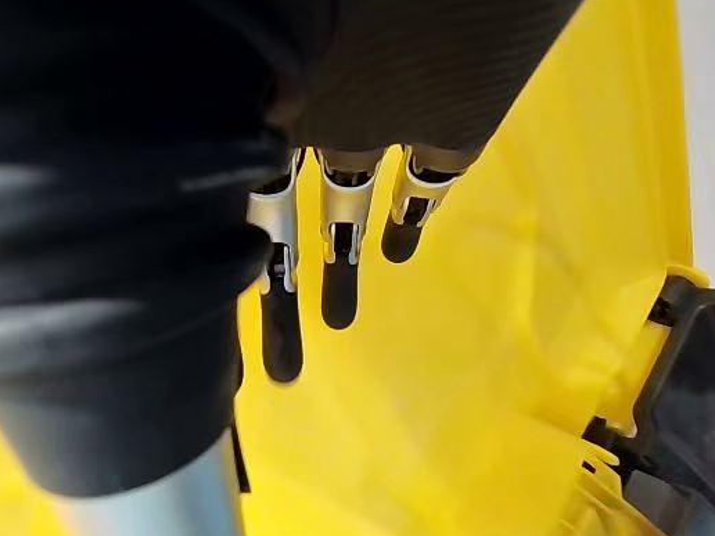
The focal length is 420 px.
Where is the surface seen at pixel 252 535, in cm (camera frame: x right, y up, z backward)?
(-4.8, -12.3, -18.2)

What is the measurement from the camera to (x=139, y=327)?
5.1 centimetres

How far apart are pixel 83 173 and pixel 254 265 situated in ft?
0.083

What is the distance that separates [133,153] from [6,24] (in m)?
0.017

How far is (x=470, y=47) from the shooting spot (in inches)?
2.55

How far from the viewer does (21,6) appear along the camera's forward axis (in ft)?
0.130

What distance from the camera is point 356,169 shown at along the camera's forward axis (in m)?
0.117

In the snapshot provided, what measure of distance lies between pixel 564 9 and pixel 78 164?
74 millimetres

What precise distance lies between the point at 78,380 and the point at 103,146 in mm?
29

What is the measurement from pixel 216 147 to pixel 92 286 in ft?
0.076

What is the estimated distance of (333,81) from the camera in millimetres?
68

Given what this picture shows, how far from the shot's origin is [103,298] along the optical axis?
0.163 ft

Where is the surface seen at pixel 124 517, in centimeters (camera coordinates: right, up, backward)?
(-3.3, -3.5, -5.4)

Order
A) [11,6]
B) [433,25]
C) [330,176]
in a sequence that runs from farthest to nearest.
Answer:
[330,176] → [433,25] → [11,6]

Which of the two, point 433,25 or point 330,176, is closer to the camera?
point 433,25

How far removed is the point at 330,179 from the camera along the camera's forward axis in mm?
126

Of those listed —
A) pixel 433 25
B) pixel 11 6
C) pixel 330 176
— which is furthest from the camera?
pixel 330 176

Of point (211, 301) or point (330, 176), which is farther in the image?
point (330, 176)

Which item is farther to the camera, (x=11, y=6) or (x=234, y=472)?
(x=234, y=472)

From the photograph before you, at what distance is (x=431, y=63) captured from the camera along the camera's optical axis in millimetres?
64

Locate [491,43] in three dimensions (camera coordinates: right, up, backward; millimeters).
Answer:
(20, 33, -67)

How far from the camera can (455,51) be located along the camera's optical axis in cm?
6.4

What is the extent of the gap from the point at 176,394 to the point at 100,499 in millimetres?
18
